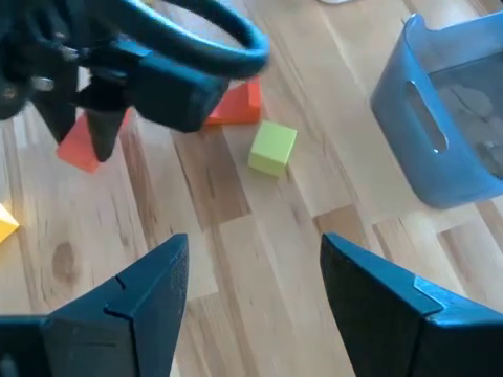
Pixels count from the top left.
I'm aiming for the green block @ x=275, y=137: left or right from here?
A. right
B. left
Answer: A
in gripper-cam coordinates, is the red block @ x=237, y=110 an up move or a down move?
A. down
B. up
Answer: B
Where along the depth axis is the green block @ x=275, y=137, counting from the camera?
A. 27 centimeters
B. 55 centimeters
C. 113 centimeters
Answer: A
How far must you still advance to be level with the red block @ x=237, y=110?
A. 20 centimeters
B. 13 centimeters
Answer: A
